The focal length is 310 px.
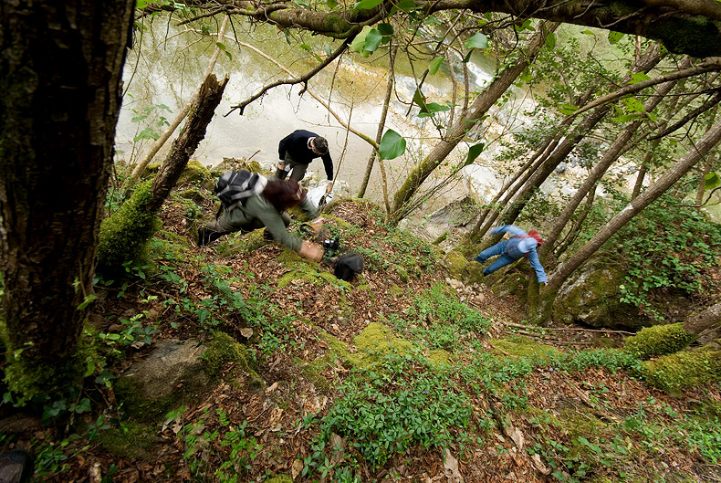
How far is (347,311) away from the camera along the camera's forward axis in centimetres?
393

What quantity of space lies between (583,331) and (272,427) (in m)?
6.13

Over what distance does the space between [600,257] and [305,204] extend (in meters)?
5.93

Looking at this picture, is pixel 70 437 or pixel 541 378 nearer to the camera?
pixel 70 437

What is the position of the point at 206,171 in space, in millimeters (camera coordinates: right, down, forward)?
(-3106, -1419, 6246)

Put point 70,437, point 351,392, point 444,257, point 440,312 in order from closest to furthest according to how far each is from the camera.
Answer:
point 70,437 < point 351,392 < point 440,312 < point 444,257

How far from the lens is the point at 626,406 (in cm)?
367

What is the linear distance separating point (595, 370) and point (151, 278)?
5421 millimetres

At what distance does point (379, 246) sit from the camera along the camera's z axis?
235 inches

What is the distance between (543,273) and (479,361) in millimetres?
3378

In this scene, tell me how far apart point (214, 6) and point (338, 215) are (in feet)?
14.2

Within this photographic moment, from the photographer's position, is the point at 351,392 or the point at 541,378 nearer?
the point at 351,392

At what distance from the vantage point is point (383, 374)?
296 centimetres

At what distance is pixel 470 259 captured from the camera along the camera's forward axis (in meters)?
8.70

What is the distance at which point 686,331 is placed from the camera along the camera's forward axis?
427cm

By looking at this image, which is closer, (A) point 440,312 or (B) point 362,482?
(B) point 362,482

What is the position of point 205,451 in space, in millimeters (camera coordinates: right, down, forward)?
(-950, 1289, 1898)

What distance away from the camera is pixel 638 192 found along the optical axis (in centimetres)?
653

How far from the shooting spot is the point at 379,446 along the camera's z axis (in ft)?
7.77

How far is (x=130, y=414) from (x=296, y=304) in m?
1.88

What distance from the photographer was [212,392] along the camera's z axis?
221 centimetres

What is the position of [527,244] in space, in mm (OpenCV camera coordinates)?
(3272, 54, 6074)

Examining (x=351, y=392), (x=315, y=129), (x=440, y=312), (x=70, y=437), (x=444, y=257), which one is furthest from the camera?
(x=315, y=129)
